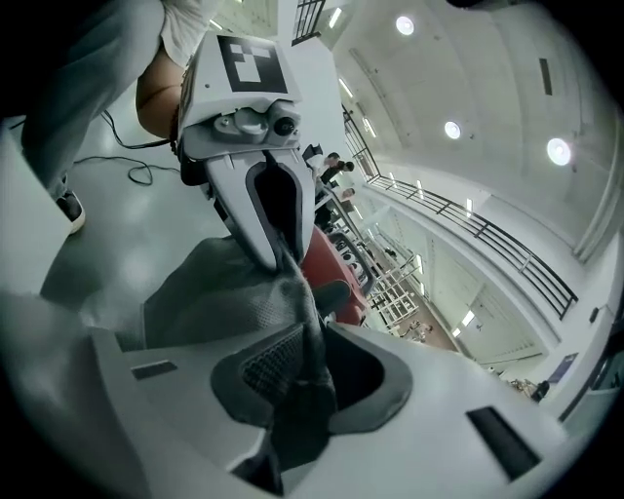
Which is nearer in depth, the spot at pixel 208,153 or the spot at pixel 197,210? Return JSON.
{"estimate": "spot at pixel 208,153"}
Check whether the distance from the camera to the spot at pixel 269,248 exceeds 0.07 m. Return JSON.
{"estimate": true}
What's the spatial distance between the spot at pixel 197,210 and the spot at pixel 243,208 in m? Return JSON.
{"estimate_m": 0.636}
how far is the spot at pixel 208,153 from the spot at pixel 297,174 in real life
(Unit: m) Return JSON.
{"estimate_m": 0.082}
